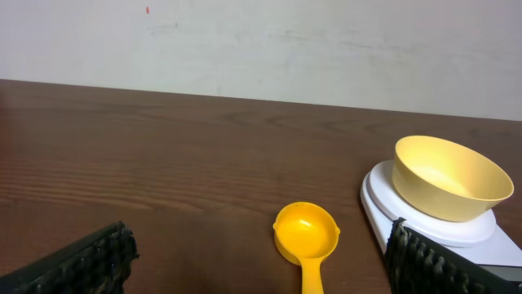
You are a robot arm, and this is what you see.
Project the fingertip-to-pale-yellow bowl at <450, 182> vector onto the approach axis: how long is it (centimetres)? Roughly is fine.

21 cm

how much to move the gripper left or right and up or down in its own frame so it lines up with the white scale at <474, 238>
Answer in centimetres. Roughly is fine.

Right by 22 cm, down by 13 cm

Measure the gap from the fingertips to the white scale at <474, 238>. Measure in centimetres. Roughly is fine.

29 cm

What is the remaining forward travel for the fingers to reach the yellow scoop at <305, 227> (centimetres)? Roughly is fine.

15 cm

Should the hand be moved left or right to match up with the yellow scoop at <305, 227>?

Right

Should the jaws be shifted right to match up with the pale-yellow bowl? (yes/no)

Yes

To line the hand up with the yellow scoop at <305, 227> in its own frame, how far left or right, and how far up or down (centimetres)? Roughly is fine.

Right by 5 cm, down by 14 cm

